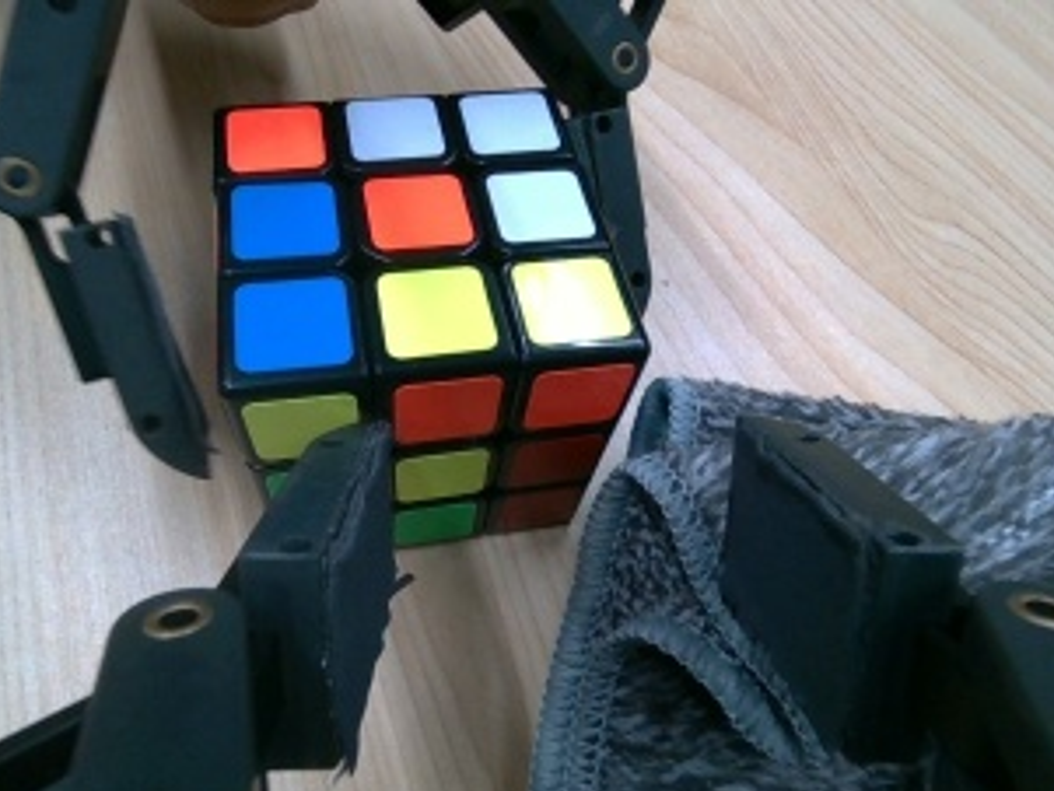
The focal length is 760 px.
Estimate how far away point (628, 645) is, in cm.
9.4
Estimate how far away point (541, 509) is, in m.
0.14
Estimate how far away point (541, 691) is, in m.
0.13
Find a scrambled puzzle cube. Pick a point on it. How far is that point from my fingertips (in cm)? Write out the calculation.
Where the fingertips would meet: at (556, 464), depth: about 11.2 cm
Scrambled puzzle cube: at (428, 309), depth: about 8.7 cm
Ahead = object depth - fingertip depth = 8.7 - 11.2 = -2.5 cm
Right of the fingertips: about -1.6 cm
Down from the fingertips: about -1.9 cm
Straight-line distance = sqrt(ahead^2 + right^2 + down^2) = sqrt((-2.5)^2 + (-1.6)^2 + (-1.9)^2) = 3.5 cm
